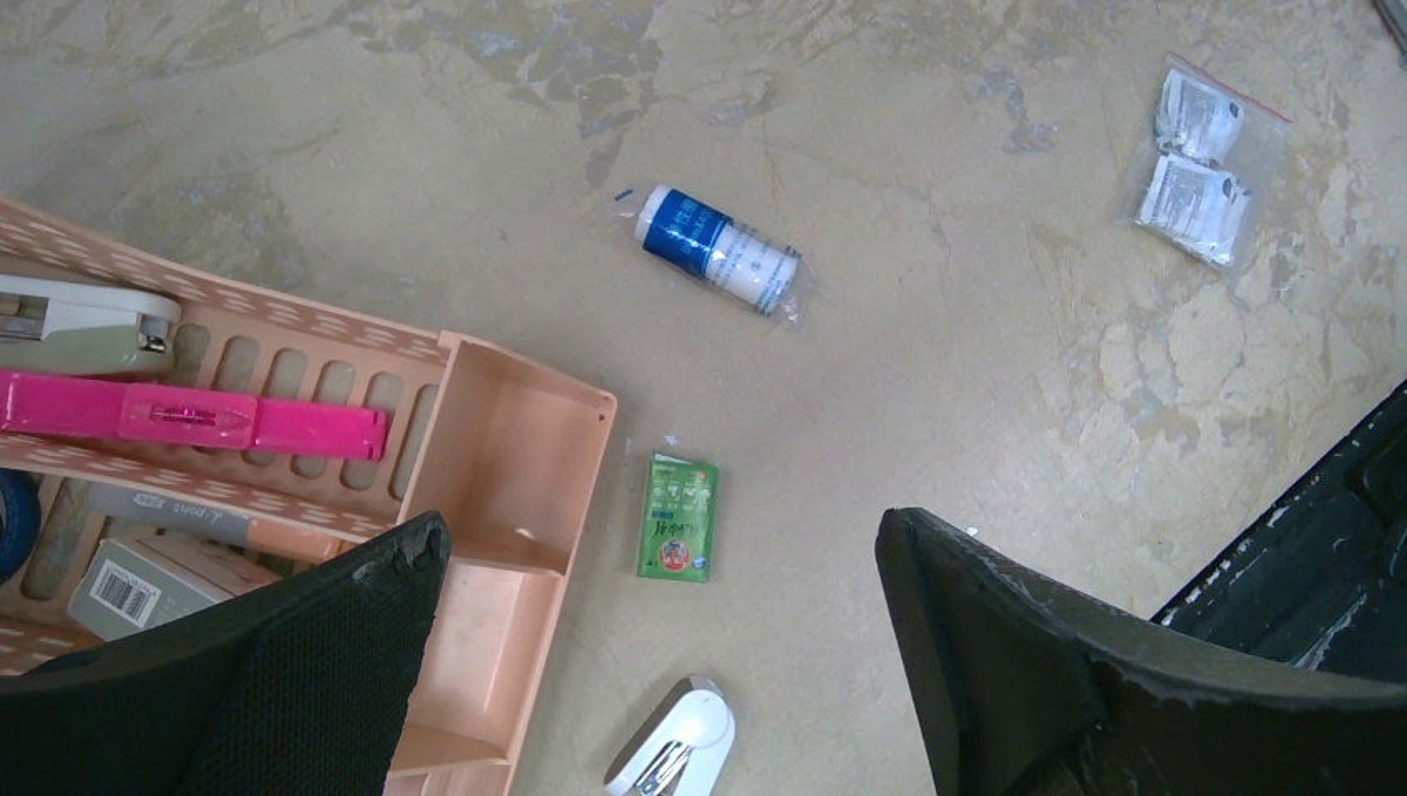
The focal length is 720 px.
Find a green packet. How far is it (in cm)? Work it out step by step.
Pixel: (681, 485)
Edges: (672, 579), (684, 459)
Size in pixels = sqrt((684 - 672)**2 + (579 - 459)**2) = 121 px
True size ~ 5.7 cm
Depth = focal length * true size / size in pixels = 720 * 5.7 / 121 = 33.9 cm
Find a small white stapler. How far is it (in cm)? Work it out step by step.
Pixel: (80, 330)
Edges: (81, 375), (91, 286)
Size in pixels = sqrt((91 - 81)**2 + (375 - 286)**2) = 90 px
True size ~ 3.9 cm
Depth = focal length * true size / size in pixels = 720 * 3.9 / 90 = 31.2 cm
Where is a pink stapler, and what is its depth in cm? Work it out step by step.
Pixel: (55, 405)
Edges: (190, 442), (195, 390)
Size in pixels = sqrt((195 - 190)**2 + (442 - 390)**2) = 52 px
True size ~ 2.3 cm
Depth = focal length * true size / size in pixels = 720 * 2.3 / 52 = 31.8 cm
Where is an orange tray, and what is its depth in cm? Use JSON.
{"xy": [500, 427], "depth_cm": 35.0}
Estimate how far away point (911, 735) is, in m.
0.357
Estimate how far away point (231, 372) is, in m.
0.343
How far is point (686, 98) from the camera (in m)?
0.390
